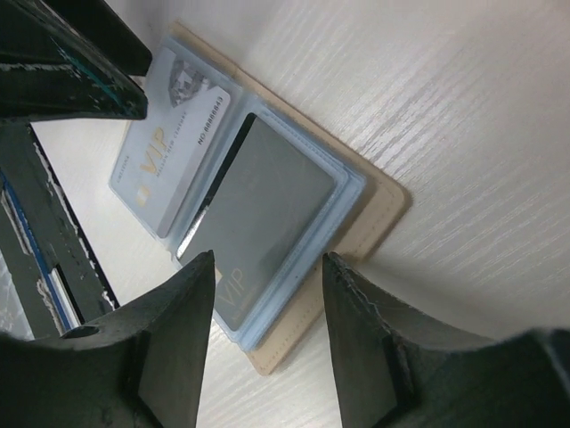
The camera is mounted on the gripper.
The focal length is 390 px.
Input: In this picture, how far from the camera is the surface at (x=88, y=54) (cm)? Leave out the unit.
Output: 15.4
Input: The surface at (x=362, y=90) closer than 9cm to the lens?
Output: No.
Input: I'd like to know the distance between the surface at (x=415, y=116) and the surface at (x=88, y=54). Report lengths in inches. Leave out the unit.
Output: 5.2
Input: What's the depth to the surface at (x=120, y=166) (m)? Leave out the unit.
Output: 0.229
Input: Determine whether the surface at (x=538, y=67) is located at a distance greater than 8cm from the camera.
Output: Yes.
